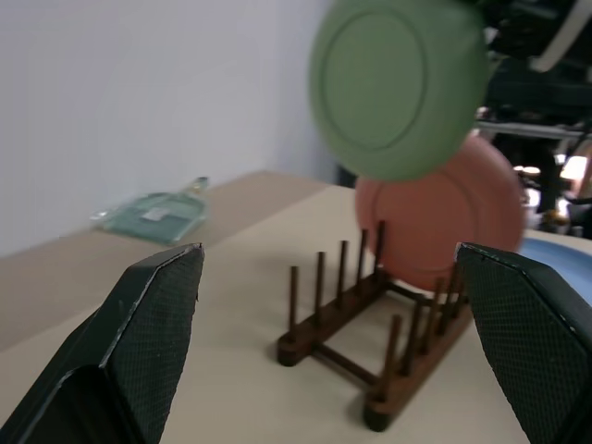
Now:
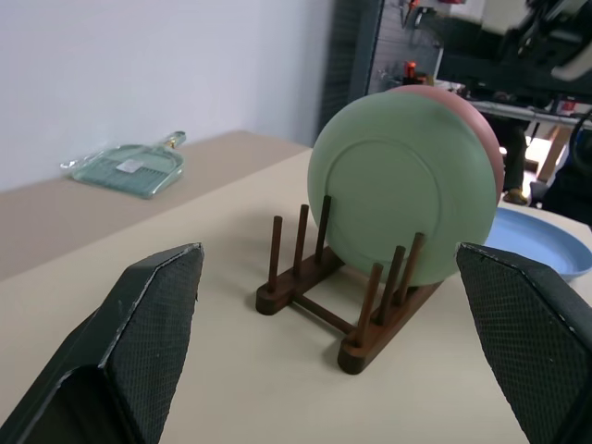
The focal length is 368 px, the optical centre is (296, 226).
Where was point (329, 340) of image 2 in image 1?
[353, 393]
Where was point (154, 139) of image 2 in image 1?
[178, 186]
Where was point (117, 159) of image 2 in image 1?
[144, 208]
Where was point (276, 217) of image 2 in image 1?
[292, 267]
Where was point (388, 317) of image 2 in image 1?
[414, 367]
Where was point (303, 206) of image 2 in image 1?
[319, 253]
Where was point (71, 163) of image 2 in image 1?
[102, 214]
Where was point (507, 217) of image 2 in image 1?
[539, 249]
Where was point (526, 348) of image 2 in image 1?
on the gripper
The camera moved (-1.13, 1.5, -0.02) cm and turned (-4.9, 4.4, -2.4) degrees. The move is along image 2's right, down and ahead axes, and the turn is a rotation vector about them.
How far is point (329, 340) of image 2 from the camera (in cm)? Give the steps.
Same point in image 1: (353, 393)
Lens distortion: small
Corrected for the turn = (353, 393) rotated by (4.9, -4.4, 2.4) degrees = (317, 357)
Disparity in y = 357 - 340 = 17 px
Pixels from centre = 357 - 226 = 131 px
Depth = (focal length * move down - pixels from centre * move ahead) / disparity = (368 * 1.5 - 131 * (-0.02)) / 17 = (552 - (-2.62)) / 17 = 554.62 / 17 = 32.6 cm
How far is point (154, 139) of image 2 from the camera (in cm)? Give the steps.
Same point in image 1: (178, 186)
Lens distortion: small
Corrected for the turn = (178, 186) rotated by (4.9, -4.4, 2.4) degrees = (147, 146)
Disparity in x = 147 - 154 = -7 px, too small to triangulate
Depth by eye: about 69.8 cm
